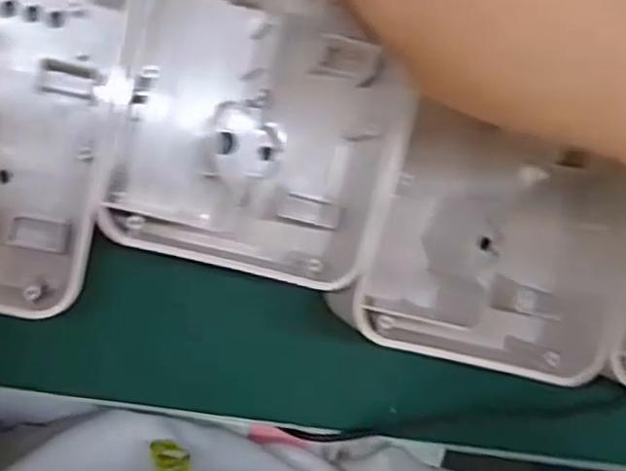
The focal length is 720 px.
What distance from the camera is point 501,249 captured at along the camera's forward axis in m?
0.325

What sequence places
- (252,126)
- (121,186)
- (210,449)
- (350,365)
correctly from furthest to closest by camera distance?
(350,365)
(210,449)
(252,126)
(121,186)

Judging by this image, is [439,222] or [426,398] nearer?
[439,222]

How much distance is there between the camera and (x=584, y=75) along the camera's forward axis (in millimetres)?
190

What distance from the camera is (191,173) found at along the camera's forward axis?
28.1 cm

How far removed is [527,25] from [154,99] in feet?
0.452

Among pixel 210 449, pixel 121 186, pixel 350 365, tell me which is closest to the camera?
pixel 121 186

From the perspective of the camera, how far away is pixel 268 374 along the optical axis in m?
0.355

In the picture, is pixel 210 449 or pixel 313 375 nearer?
pixel 210 449

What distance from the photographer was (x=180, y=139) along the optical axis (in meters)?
0.279

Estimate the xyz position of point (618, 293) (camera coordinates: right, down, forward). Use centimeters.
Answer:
(10.9, 2.2, 29.9)

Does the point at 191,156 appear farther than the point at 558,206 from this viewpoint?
No

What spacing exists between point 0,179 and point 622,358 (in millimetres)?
248

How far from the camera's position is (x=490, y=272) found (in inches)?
12.70

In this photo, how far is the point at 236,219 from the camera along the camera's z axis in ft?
0.949

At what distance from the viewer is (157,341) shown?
1.110 ft

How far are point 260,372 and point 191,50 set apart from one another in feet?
0.526

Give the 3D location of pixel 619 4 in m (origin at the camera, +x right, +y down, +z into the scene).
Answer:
(0.068, -0.053, 0.185)

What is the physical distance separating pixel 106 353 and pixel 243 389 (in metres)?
0.071

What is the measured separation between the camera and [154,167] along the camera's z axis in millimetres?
275

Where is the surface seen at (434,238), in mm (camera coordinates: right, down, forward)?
(47, 1, 314)

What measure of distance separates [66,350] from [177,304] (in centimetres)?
5.7

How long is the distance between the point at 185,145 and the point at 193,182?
1.5 centimetres
